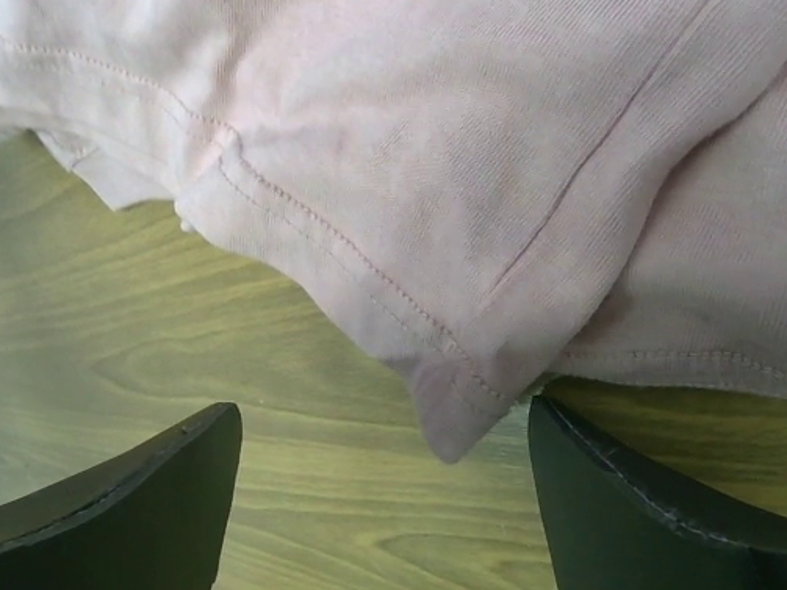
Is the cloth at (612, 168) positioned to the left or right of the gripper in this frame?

Right, judging by the image.

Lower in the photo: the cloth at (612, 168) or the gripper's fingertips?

In the photo, the gripper's fingertips appear lower than the cloth at (612, 168).

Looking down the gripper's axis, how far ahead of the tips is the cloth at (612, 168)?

0.009 m more.

